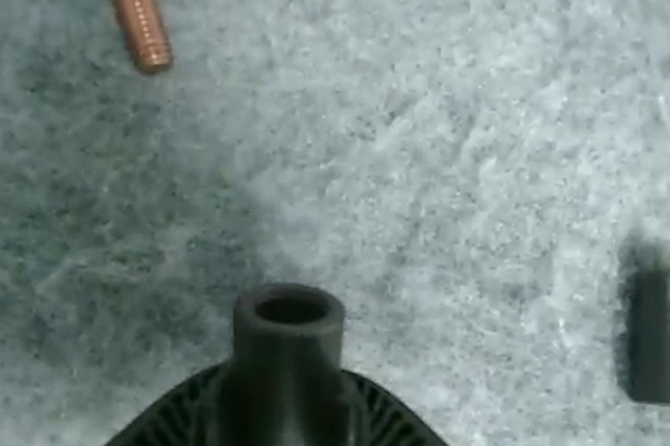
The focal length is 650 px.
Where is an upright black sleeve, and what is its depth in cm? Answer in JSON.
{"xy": [287, 385], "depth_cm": 10.3}
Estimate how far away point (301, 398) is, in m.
0.10
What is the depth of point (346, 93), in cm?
16.7
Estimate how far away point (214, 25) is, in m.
0.16
